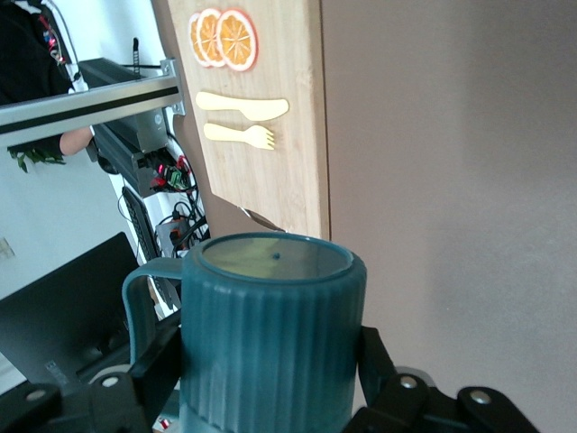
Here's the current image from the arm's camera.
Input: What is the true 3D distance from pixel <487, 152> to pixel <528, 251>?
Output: Roughly 76 millimetres.
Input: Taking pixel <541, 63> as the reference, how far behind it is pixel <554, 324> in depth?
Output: Roughly 57 millimetres.
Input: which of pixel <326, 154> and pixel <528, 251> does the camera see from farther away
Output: Pixel <326, 154>.
